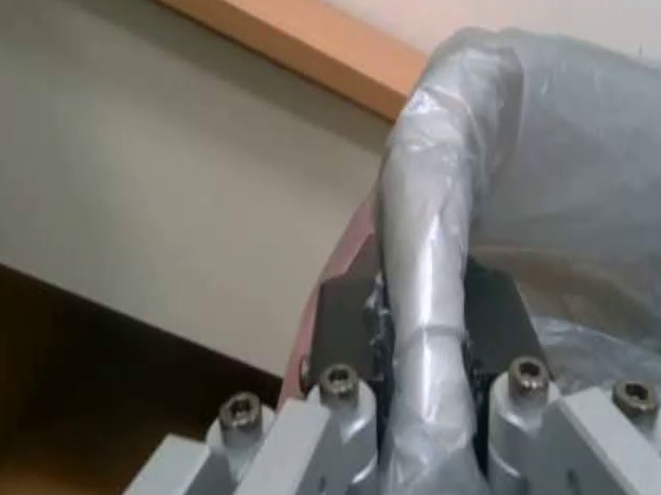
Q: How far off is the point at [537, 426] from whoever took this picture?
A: Depth: 9.2 cm.
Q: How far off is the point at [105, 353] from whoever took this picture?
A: Depth: 62.7 cm.
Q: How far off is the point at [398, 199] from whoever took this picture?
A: Depth: 12.3 cm.
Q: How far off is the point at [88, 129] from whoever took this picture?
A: Depth: 31.2 cm.
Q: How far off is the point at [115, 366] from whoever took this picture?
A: Depth: 61.6 cm.
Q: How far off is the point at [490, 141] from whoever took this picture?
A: Depth: 14.8 cm.
